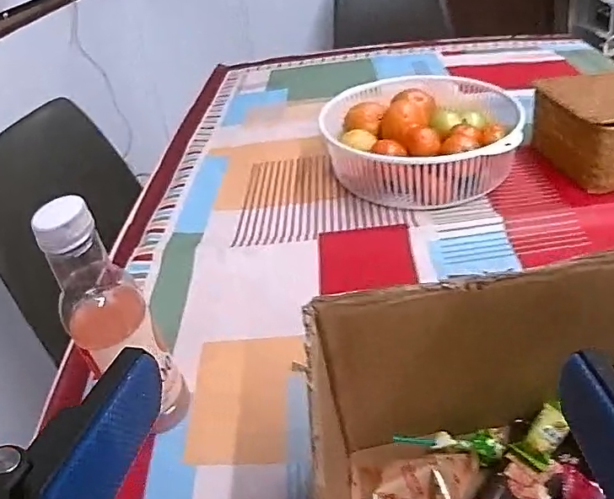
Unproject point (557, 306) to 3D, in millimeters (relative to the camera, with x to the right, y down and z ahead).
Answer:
(140, 34, 268)

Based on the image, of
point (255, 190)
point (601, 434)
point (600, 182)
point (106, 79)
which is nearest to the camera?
point (601, 434)

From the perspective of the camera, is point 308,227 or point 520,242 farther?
point 308,227

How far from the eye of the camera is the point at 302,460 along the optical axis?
35.2cm

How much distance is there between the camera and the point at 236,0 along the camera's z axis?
1796mm

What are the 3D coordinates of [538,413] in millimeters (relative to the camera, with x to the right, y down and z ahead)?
(158, 118, 324)

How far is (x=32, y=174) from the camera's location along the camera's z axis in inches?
30.24

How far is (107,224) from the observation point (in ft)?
2.849

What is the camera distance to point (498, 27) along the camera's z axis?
2255 millimetres

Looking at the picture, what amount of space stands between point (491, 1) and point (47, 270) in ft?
7.477

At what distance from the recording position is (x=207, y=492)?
0.340m

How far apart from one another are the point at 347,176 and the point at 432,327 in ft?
1.142

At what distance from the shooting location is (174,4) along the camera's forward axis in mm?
1800

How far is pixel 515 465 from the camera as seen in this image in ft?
0.944

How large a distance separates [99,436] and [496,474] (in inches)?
10.68

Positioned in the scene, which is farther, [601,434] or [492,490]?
[492,490]

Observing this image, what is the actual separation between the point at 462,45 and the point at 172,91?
1.326 m

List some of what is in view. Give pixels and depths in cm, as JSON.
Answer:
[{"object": "patchwork tablecloth", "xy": [274, 219], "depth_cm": 60.2}]
